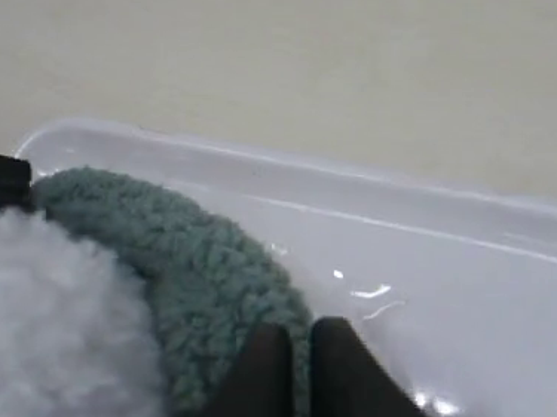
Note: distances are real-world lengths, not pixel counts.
Measure point (468, 291) to point (119, 158), straight line.
~15.9 cm
Estimate the distance that separates point (441, 224) and point (167, 23).
~16.0 cm
How far away does point (413, 101) sit from the point where this was shot?
~30.0 cm
Which is further off, point (119, 158) or point (441, 224)?
Point (119, 158)
Assess if point (167, 23) is at a larger distance from the camera than point (468, 291).
Yes
